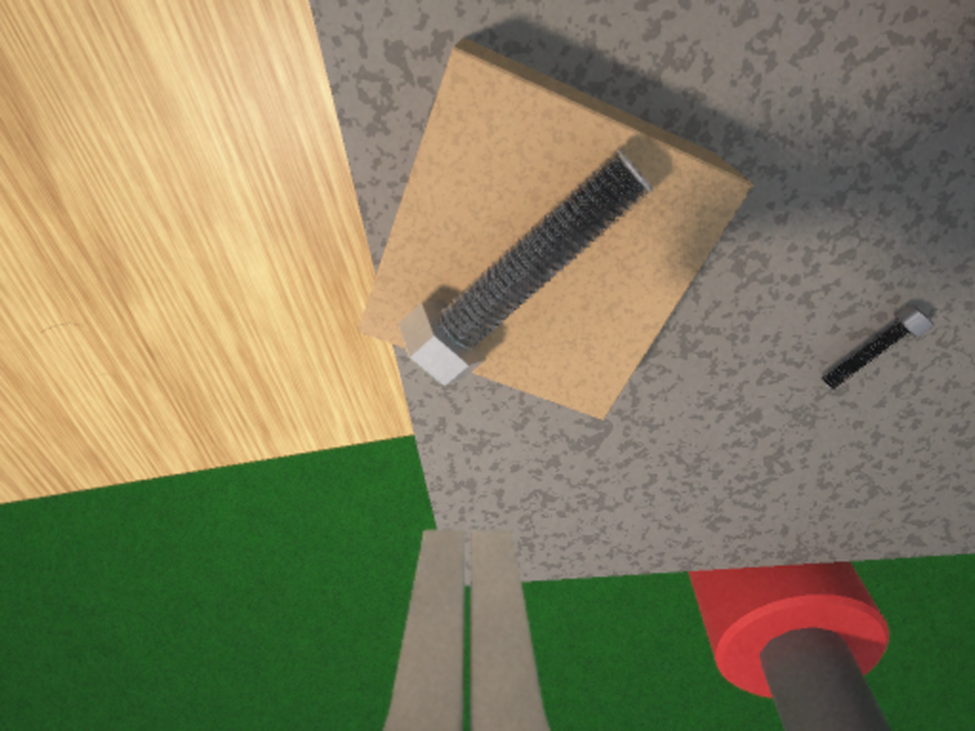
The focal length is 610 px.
<question>Depth to the bolt at (518, 275), please. No need to be exact.</question>
<answer>I'd say 18 cm.</answer>
<question>Depth to the box at (509, 183), please. No need to be exact.</question>
<answer>I'd say 18 cm.</answer>
<question>Depth to the bolt at (884, 341), please. No need to be exact.</question>
<answer>I'd say 24 cm.</answer>
<question>Depth to point (657, 553), please. No need to be exact.</question>
<answer>I'd say 32 cm.</answer>
<question>Depth to point (362, 153), please. No need to be exact.</question>
<answer>I'd say 22 cm.</answer>
